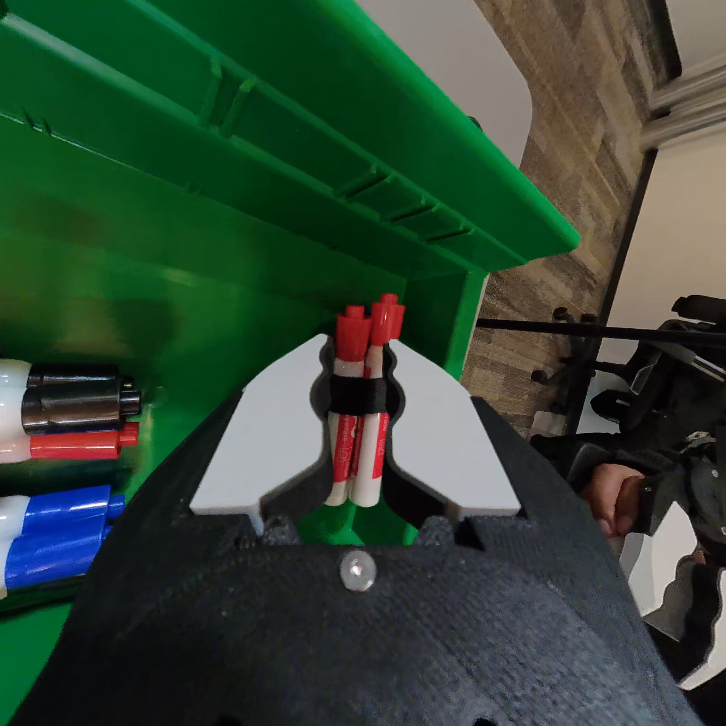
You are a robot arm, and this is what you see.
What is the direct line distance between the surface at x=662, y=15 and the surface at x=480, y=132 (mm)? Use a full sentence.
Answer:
distance from the surface at x=662, y=15 to the surface at x=480, y=132 is roughly 3063 millimeters
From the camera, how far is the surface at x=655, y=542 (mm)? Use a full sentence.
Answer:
From the viewpoint of this photo, the surface at x=655, y=542 is 203 millimeters away.
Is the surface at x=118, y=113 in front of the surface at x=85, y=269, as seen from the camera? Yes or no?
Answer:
yes
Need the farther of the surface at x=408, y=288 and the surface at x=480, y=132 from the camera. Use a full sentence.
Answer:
Between the surface at x=408, y=288 and the surface at x=480, y=132, the greater distance from the camera belongs to the surface at x=408, y=288.
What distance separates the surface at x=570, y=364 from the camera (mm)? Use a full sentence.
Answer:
From the lens, the surface at x=570, y=364 is about 1918 millimeters away.
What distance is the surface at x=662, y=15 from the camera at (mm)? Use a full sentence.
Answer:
The depth of the surface at x=662, y=15 is 1752 millimeters.
